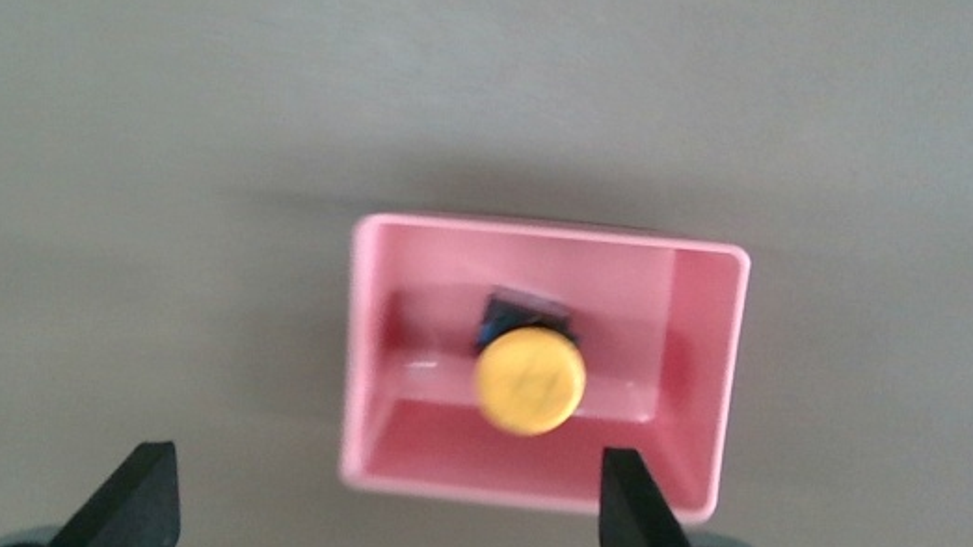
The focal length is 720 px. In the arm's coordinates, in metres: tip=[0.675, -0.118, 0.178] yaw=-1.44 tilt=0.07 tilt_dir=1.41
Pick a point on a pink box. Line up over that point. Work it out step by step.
Pink box: pixel (655, 302)
Going straight down, the gripper lands at: (443, 294)
Offset right in the image ≈ 0.098 m
Offset up in the image ≈ -0.004 m
Image right, in the arm's axes = (cos(yaw), sin(yaw)) = (cos(-1.44), sin(-1.44)) = (0.130, -0.991)
Image up, in the arm's axes = (-sin(yaw), cos(yaw)) = (0.991, 0.130)
Move = offset right × image right + offset up × image up = 0.098 × (0.130, -0.991) + (-0.004) × (0.991, 0.130) = (0.009, -0.098) m
Target = tip + move = (0.675, -0.118) + (0.009, -0.098) = (0.684, -0.216) m
Length of the move = √(0.009² + (-0.098)²) = 0.098 m
Lined up before the move (within 0.02 m)? 0.098 ≥ 0.02, so no
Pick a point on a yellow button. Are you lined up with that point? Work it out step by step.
Yellow button: pixel (533, 376)
Going straight down, the gripper lands at: (443, 294)
Offset right in the image ≈ 0.037 m
Offset up in the image ≈ -0.012 m
Image right, in the arm's axes = (cos(yaw), sin(yaw)) = (cos(-1.44), sin(-1.44)) = (0.130, -0.991)
Image up, in the arm's axes = (-sin(yaw), cos(yaw)) = (0.991, 0.130)
Move = offset right × image right + offset up × image up = 0.037 × (0.130, -0.991) + (-0.012) × (0.991, 0.130) = (-0.007, -0.038) m
Target = tip + move = (0.675, -0.118) + (-0.007, -0.038) = (0.668, -0.156) m
Length of the move = √((-0.007)² + (-0.038)²) = 0.039 m
Lined up (within 0.02 m)? 0.039 ≥ 0.02, so no
